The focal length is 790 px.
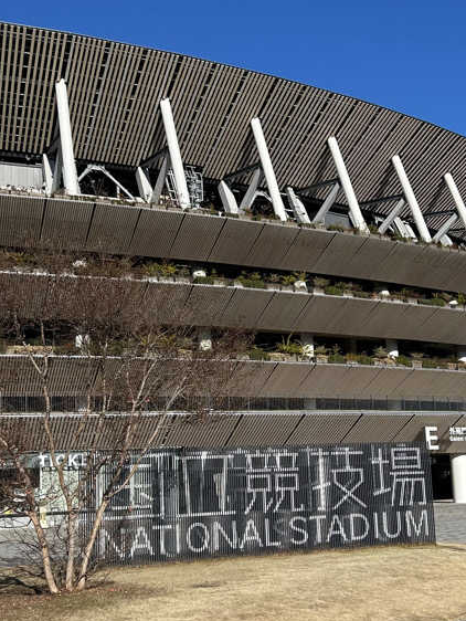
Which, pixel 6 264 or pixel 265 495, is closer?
pixel 6 264

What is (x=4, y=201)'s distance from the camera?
3102 centimetres

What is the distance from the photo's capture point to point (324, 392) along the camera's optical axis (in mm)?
36852

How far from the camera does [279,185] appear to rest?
4434 cm

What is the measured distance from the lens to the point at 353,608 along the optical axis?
36.8 feet

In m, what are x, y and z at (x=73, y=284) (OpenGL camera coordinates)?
(-2.81, 0.45, -14.19)

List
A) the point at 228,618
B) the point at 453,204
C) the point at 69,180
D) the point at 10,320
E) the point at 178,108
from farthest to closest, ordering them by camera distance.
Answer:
the point at 453,204, the point at 178,108, the point at 69,180, the point at 10,320, the point at 228,618

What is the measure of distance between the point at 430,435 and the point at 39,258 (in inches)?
948

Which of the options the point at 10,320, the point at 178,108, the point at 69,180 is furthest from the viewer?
the point at 178,108

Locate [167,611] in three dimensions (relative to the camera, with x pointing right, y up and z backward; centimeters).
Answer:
(-96, -442, -1140)

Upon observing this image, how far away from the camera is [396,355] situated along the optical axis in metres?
37.9

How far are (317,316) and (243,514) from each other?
64.7 feet

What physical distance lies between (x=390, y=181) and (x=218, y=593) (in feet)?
124

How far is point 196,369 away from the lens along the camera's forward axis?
15931mm

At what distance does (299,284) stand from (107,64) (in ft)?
44.6

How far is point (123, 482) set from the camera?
56.0 feet

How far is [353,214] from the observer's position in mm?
40034

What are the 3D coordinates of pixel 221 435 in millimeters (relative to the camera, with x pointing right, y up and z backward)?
(-492, -5511, -34387)

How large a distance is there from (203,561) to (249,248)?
20.3 meters

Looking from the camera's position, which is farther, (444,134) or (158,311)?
(444,134)

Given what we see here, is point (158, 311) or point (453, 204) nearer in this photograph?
point (158, 311)

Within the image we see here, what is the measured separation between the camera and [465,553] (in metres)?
17.6

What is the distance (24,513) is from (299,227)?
79.5ft
